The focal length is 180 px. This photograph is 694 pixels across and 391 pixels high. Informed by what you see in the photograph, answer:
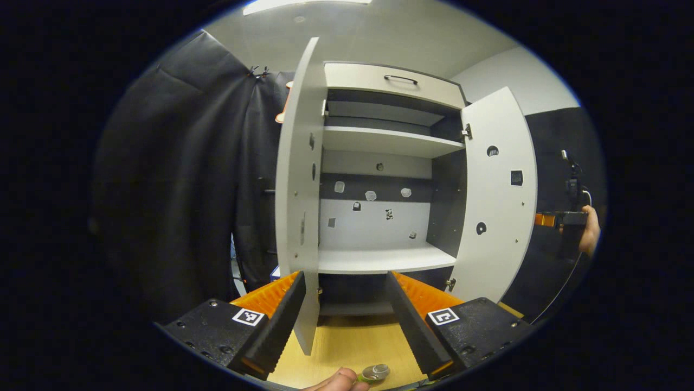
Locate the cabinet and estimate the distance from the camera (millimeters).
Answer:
[385, 162], 700 millimeters

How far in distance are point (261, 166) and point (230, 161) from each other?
153 millimetres

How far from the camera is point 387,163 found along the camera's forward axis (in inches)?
27.56

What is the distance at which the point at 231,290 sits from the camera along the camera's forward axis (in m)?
0.59

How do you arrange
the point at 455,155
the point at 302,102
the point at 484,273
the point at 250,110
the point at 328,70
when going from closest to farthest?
the point at 302,102 < the point at 484,273 < the point at 328,70 < the point at 455,155 < the point at 250,110

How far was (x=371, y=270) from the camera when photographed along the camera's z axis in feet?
1.50

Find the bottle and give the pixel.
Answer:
(376, 372)

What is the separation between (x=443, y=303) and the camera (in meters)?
0.08

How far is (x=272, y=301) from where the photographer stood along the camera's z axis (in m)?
0.09

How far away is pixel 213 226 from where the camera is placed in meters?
0.53

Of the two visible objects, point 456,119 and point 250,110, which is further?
point 250,110

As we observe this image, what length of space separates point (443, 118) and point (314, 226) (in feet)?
2.18

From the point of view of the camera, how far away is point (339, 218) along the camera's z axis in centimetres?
70.7

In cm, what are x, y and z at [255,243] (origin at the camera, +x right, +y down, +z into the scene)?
(-42.8, 24.0, 71.2)

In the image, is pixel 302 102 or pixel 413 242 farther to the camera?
pixel 413 242

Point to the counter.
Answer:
(352, 347)

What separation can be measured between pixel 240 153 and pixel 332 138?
1.476 feet

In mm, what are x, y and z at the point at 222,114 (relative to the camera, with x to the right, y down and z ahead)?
(-516, -395, 500)

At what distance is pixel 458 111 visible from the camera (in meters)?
0.45

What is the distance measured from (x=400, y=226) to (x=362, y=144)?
41.6cm
